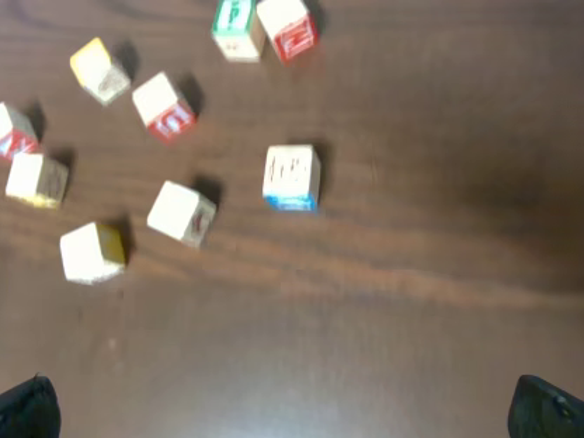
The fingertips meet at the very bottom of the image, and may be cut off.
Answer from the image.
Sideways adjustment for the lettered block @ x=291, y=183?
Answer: 0.8 centimeters to the right
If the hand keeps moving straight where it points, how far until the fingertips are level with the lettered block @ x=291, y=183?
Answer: 19.9 centimeters
